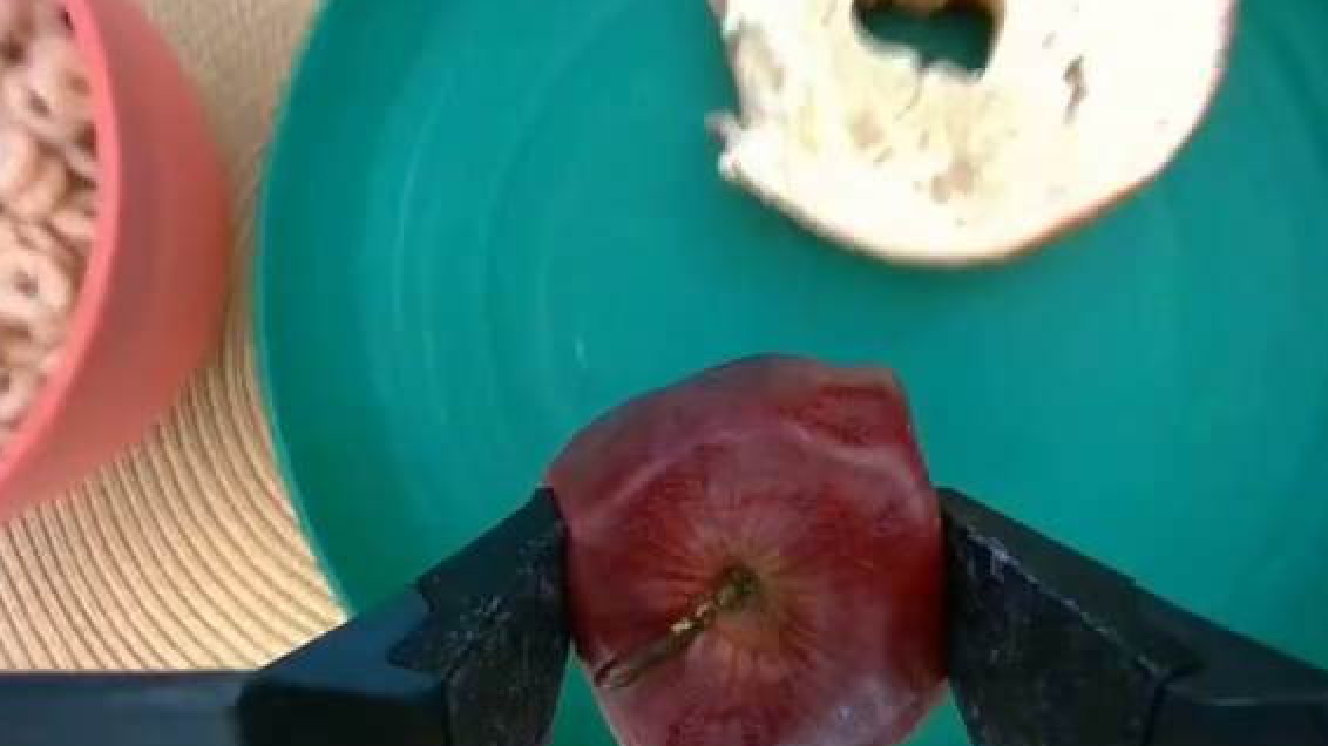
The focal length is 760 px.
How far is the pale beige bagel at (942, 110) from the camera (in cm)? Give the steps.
Real size ≈ 9.9 cm
Edge pixels: (740, 110), (1204, 110)
Size in the image = 1204 − 740 = 464 px
Distance = focal length × real size ÷ size in the image = 760 × 9.9 ÷ 464 = 16.2 cm
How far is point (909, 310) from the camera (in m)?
0.190
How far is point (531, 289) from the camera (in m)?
0.195
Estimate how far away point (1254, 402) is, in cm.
17.6
